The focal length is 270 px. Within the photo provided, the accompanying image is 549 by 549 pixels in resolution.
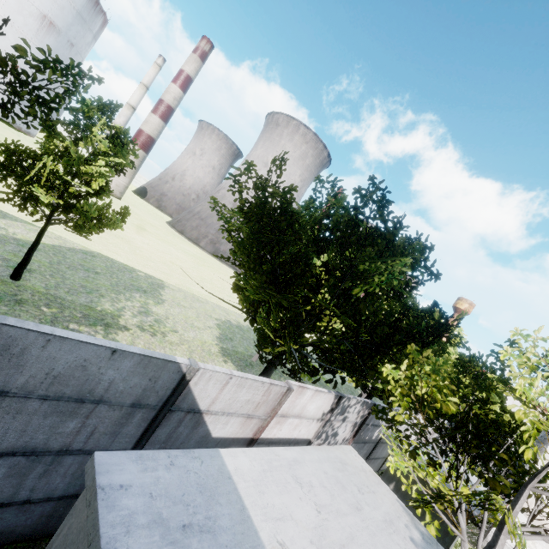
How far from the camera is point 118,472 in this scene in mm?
2592

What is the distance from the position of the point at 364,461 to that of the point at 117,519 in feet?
17.7

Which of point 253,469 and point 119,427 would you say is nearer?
point 253,469

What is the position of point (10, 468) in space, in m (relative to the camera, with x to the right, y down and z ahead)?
(-3.65, 2.69, 3.80)

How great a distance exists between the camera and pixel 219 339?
18.4m

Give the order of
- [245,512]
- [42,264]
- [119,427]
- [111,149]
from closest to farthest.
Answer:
[245,512] → [119,427] → [111,149] → [42,264]

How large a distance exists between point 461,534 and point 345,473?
10.2 feet

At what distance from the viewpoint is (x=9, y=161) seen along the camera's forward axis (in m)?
8.64

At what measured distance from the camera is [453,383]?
8125 mm

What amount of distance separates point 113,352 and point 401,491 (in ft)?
30.1

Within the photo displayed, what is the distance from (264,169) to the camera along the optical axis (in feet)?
253

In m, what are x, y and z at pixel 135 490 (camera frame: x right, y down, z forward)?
(-1.28, 1.99, 2.54)

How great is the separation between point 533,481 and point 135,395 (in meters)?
8.03

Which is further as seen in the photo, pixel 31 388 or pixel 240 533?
pixel 31 388

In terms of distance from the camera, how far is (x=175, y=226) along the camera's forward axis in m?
74.0

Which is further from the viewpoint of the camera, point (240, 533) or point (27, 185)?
point (27, 185)

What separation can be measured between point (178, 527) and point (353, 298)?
964cm

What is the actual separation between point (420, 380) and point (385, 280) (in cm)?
249

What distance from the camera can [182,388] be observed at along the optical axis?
15.7 feet

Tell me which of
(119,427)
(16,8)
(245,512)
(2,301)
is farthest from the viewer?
(16,8)

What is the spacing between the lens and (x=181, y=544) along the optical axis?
2357 mm

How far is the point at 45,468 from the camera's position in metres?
4.08

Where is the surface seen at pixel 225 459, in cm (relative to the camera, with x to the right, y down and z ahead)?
(-64, 240, 357)
